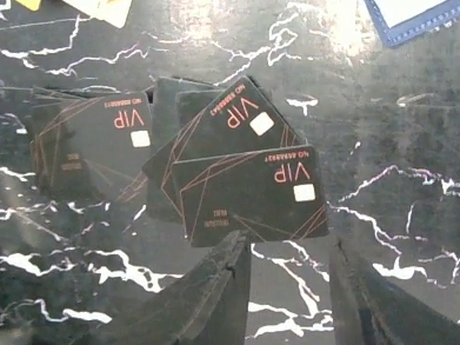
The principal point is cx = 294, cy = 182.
Q1. Measured from the camera, what are the coordinates of the black card marked VIP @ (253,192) along x right, y up, z backward? Please use metres.
A1. (-0.023, -0.006, -0.294)

